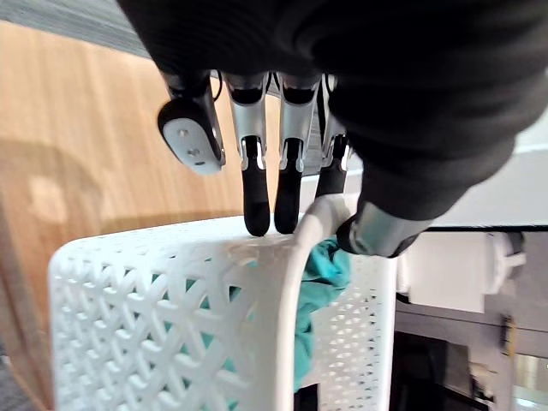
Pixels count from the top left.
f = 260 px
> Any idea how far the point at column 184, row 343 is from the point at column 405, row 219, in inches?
4
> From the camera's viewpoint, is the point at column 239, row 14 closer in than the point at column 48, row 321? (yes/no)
yes
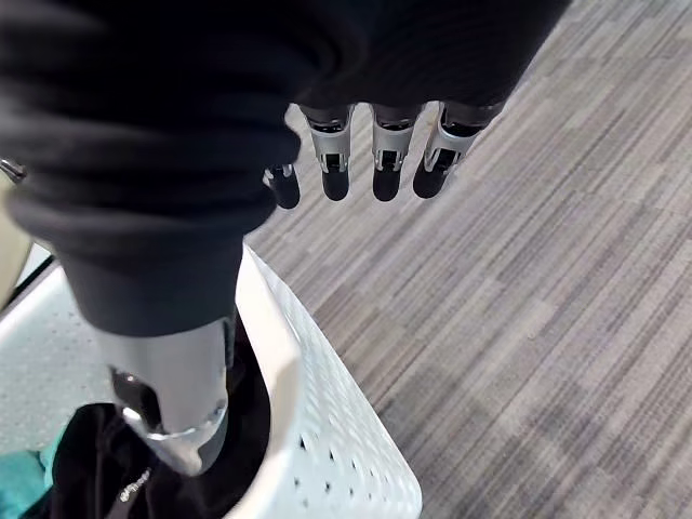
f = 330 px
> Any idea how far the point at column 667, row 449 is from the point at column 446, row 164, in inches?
22
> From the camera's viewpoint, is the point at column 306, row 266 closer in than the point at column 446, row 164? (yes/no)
no
